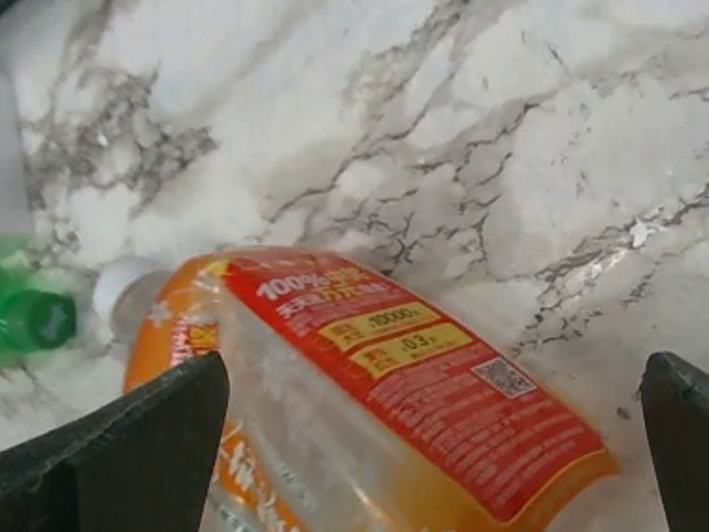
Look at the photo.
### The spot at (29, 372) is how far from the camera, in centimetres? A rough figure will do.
roughly 44 centimetres

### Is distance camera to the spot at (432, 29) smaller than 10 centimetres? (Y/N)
N

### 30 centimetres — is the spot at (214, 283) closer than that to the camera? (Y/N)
Y

